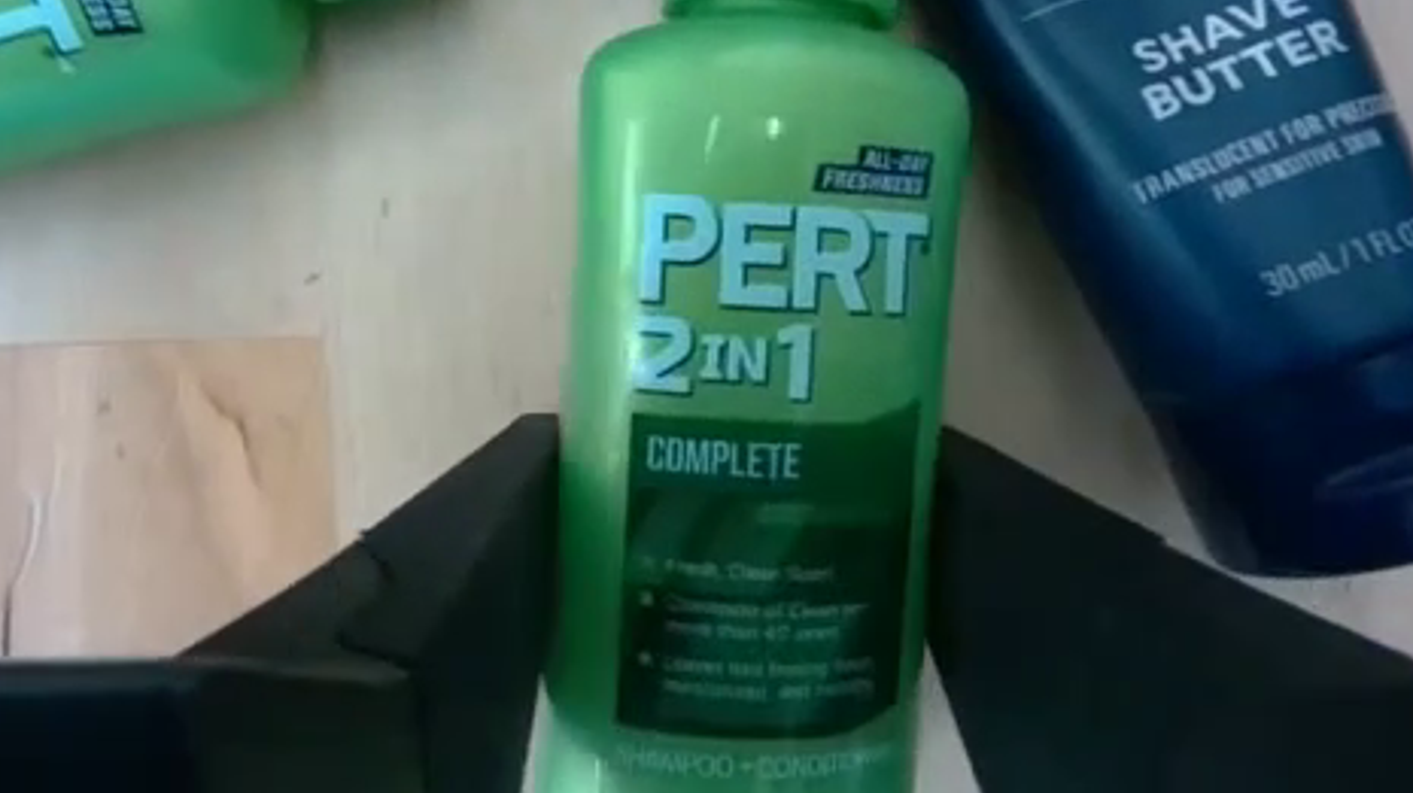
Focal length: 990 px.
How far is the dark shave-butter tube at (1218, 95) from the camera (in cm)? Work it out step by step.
Actual size ≈ 3.5 cm
Edges: (1034, 192), (1358, 23)
Size in the image = √((1358 - 1034)² + (192 - 23)²) = 365 px
Depth = focal length · actual size / size in the image = 990 · 3.5 / 365 = 9.5 cm
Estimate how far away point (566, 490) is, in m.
0.093
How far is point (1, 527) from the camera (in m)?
0.119
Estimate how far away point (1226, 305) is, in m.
0.096
